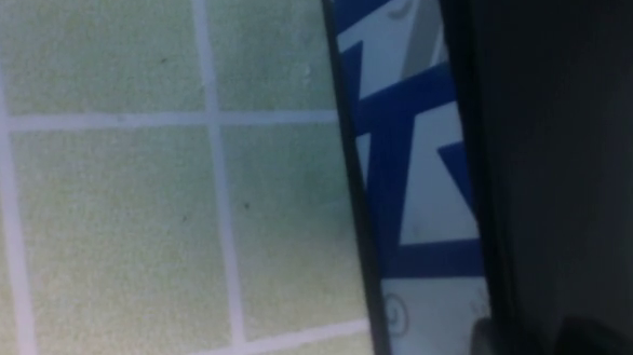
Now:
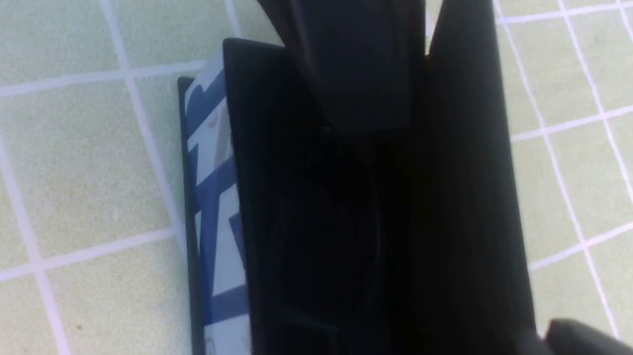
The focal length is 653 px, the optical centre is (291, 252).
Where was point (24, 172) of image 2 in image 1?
out of view
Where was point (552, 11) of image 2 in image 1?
out of view
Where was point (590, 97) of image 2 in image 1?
out of view
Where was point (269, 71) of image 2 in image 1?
out of view
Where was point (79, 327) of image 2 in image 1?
[245, 205]
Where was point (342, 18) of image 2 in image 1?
out of view
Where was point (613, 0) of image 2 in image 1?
out of view
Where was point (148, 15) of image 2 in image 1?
out of view
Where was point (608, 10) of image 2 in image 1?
out of view
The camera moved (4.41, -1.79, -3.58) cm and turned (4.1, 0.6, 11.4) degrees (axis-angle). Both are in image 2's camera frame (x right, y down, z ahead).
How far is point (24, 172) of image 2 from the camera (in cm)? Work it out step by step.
In image 1: out of view, so can't triangulate
Depth by eye: about 17.6 cm
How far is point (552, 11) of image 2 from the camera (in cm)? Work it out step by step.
In image 1: out of view, so can't triangulate
Depth by eye: about 27.5 cm
